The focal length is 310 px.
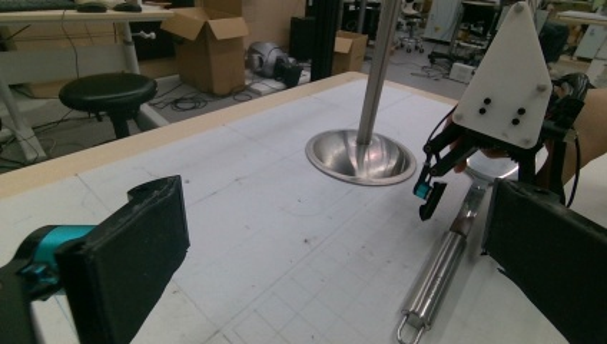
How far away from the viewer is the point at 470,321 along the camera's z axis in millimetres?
230

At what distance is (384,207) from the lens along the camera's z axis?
336 millimetres

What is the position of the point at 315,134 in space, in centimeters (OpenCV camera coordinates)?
(1.8, -5.8, 47.1)

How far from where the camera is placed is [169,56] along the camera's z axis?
2.418 meters

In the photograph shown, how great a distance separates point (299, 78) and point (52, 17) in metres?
1.656

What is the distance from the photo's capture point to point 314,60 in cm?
154.8

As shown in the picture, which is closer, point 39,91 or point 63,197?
point 63,197

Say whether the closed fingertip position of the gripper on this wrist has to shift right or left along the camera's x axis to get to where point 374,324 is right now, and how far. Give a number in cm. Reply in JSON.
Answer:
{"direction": "right", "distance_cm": 4.1}

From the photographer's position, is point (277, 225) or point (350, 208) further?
point (350, 208)

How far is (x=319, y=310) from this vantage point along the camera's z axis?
22.9 cm

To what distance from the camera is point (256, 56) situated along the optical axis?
254.4 cm

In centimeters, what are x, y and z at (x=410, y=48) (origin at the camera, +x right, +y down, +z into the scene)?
(138.0, -160.8, 401.4)

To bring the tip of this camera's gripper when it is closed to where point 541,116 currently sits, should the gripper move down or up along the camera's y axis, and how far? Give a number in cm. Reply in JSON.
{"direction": "up", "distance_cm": 4.4}

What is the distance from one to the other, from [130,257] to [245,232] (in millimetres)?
231

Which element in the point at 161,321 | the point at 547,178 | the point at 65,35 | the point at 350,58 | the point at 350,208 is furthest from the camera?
the point at 350,58

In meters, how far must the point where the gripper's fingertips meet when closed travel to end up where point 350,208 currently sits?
0.223

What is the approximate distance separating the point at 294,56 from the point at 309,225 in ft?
9.639

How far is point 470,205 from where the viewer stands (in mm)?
335

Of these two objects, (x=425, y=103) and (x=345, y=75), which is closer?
(x=425, y=103)

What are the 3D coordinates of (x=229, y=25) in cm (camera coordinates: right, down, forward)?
(-48.4, -96.2, 202.7)

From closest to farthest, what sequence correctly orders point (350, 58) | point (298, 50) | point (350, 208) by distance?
point (350, 208), point (350, 58), point (298, 50)

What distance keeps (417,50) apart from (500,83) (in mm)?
4543

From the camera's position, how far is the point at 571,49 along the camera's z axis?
148.98 inches

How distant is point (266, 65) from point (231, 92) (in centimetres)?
42.5

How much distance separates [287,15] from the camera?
9.510ft

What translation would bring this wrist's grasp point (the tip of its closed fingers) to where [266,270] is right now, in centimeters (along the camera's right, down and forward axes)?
(-4.0, 7.3, 14.2)

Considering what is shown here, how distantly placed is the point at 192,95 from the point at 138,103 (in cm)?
119.4
